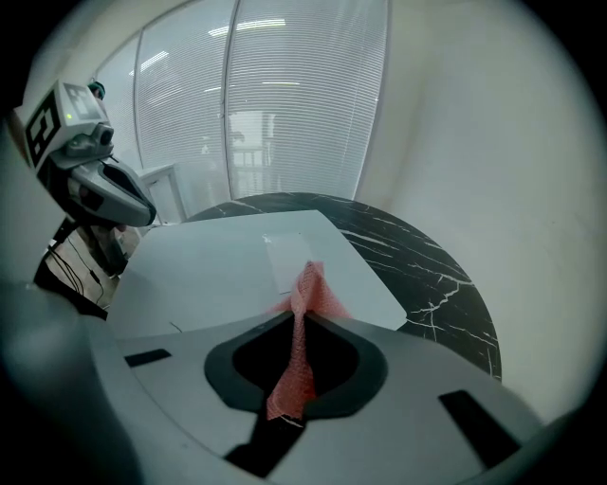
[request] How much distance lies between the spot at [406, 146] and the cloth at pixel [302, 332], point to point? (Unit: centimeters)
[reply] 131.1
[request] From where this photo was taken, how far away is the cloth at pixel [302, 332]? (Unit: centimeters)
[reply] 9.6
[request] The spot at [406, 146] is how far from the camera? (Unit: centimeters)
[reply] 81.4
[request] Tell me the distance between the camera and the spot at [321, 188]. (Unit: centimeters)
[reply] 112.9
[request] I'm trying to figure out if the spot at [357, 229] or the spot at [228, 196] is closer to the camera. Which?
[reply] spot at [357, 229]
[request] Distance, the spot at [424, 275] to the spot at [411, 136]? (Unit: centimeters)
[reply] 110.6
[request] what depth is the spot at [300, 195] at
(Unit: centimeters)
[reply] 51.3
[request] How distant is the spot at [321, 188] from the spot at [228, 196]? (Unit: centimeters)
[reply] 82.8
